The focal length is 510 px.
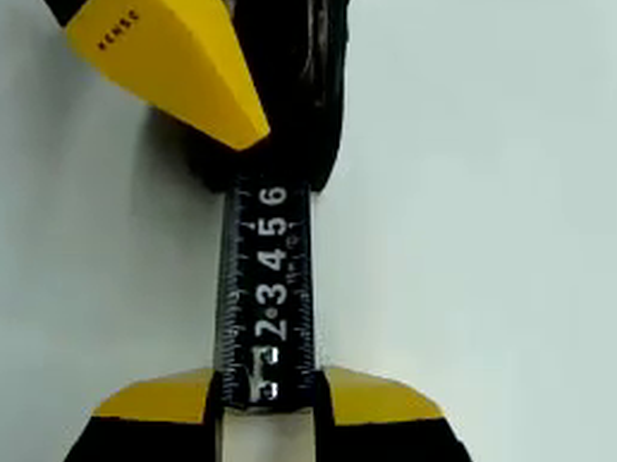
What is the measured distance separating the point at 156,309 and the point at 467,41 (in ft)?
0.509

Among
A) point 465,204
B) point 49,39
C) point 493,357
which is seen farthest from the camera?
point 49,39

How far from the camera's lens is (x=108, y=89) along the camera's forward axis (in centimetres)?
17.8

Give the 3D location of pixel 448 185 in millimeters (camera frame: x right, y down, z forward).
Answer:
(46, -14, 163)

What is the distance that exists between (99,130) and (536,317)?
161mm

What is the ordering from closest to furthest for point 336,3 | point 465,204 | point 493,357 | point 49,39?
point 336,3
point 493,357
point 465,204
point 49,39

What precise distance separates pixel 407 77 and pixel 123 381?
5.61 inches

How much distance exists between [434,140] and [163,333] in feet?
0.355

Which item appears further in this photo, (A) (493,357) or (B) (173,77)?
(A) (493,357)

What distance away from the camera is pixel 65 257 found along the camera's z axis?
150mm

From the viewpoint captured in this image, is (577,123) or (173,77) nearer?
(173,77)

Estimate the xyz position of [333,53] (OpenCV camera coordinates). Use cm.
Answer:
(0.7, -4.3, 11.9)

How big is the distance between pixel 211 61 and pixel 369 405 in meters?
0.077

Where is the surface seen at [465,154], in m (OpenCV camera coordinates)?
(0.054, -0.025, 0.168)

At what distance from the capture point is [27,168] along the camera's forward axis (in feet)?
0.535

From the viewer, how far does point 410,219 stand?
6.21 inches

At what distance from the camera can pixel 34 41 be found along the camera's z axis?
0.624 ft

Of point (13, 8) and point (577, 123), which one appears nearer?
point (577, 123)

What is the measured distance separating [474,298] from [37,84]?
0.594 feet

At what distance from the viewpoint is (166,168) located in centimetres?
16.4

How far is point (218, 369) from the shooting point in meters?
0.117

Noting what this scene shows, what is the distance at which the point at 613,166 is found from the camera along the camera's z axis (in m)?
0.166

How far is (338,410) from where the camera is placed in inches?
3.77
